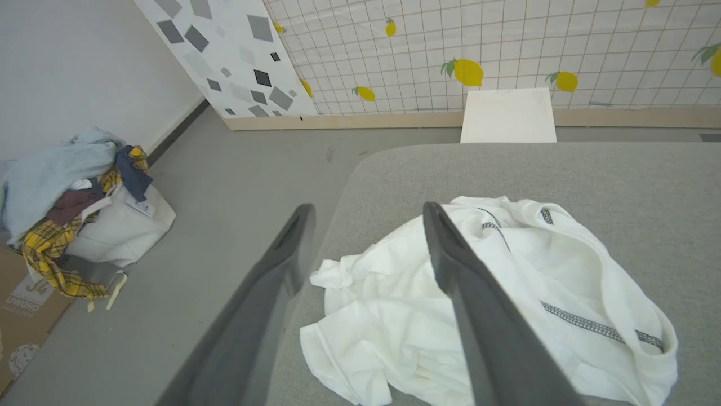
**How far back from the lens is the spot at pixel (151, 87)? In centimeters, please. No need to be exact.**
133 centimeters.

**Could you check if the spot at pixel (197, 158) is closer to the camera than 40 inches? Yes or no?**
No.

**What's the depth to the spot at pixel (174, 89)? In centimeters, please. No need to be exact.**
143 centimeters.

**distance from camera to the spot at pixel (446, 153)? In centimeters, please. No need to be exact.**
42 centimeters.

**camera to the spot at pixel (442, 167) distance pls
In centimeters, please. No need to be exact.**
40 centimeters.

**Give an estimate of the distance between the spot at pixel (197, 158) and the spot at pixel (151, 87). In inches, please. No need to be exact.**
17 inches.

